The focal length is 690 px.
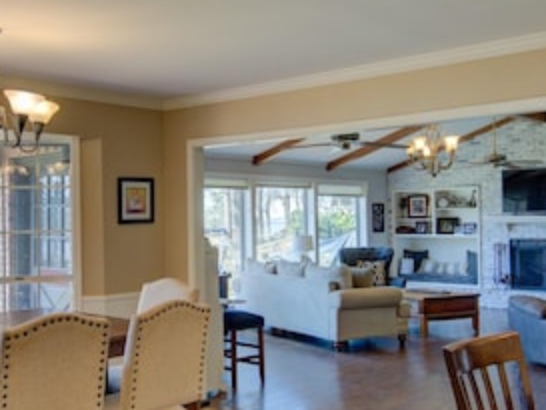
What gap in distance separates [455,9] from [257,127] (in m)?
2.07

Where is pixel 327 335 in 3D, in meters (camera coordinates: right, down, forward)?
(0.56, 1.42, 7.63)

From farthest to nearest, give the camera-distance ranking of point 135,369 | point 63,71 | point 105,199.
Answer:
point 105,199
point 63,71
point 135,369

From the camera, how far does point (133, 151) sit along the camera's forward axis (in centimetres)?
546

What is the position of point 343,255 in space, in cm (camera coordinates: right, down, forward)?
(111, 82, 1157)

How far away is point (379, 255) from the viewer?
11634mm

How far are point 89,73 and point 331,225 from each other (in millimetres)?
8384

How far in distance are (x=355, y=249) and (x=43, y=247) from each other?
24.2 feet

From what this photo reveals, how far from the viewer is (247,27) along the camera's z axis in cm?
352

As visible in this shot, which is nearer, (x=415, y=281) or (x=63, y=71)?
(x=63, y=71)

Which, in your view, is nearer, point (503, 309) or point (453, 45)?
point (453, 45)

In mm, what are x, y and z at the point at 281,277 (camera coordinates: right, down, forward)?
(68, 852, 8220)

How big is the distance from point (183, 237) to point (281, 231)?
5.83 m

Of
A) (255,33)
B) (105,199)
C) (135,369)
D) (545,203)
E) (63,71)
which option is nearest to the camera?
(135,369)

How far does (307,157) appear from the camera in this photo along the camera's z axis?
1137 cm

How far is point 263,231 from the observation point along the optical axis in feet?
35.8

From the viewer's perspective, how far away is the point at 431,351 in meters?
7.65

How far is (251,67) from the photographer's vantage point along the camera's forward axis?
4.50 meters

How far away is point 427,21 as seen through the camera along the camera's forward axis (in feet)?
11.7

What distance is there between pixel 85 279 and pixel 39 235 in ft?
1.59

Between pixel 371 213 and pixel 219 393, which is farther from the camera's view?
pixel 371 213

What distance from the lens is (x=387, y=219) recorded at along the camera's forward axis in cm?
1346

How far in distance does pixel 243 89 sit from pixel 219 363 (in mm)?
2145
